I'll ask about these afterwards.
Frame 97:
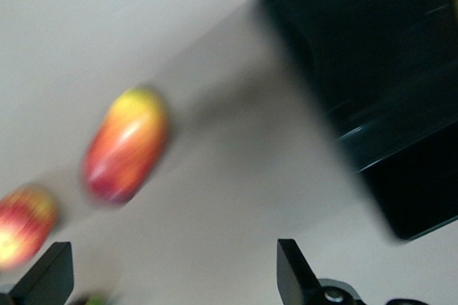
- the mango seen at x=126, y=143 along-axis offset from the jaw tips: 148 millimeters
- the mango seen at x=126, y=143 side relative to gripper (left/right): Left
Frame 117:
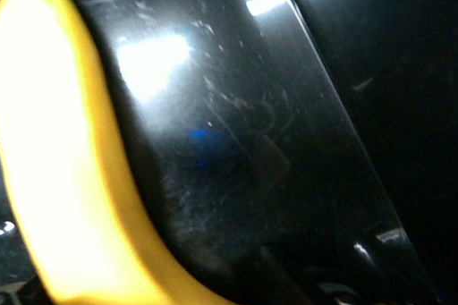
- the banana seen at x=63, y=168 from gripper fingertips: 72 millimeters
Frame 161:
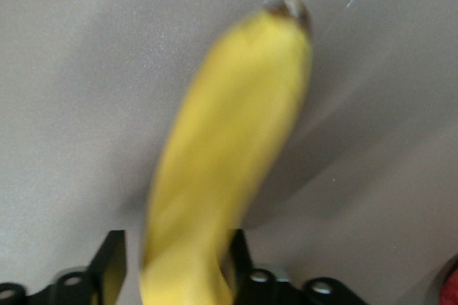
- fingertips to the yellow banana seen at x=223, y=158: Right: 20 millimeters / up: 49 millimeters / back: 29 millimeters
